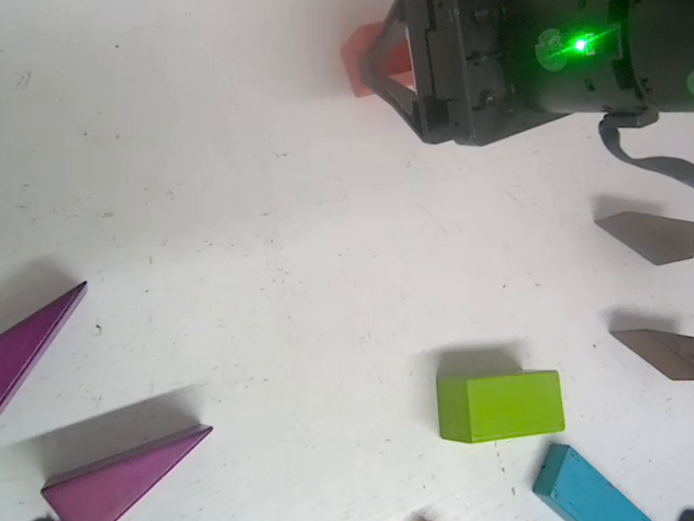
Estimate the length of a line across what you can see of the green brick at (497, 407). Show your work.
Physical span ≈ 6.7 cm
Opposite edges: (438, 411), (561, 403)
Span in pixels = √((561 − 438)² + (411 − 403)²) = 123 px
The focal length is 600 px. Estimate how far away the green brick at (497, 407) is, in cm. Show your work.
Depth = focal length × physical span / span in pixels = 600 × 6.7 / 123 = 32.7 cm
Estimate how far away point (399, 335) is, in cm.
32.5
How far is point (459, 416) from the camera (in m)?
0.310
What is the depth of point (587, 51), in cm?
21.0
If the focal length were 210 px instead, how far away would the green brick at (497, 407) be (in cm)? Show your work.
Depth = focal length × physical span / span in pixels = 210 × 6.7 / 123 = 11.4 cm
